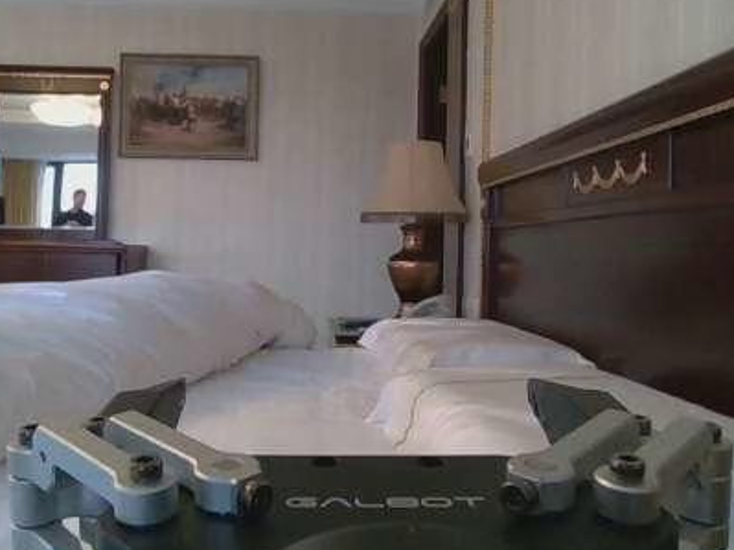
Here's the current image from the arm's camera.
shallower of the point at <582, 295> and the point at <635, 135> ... point at <635, 135>
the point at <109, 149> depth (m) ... 3.96
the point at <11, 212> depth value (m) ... 3.91
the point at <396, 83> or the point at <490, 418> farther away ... point at <396, 83>
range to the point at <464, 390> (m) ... 1.09
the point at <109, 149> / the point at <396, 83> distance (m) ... 1.68
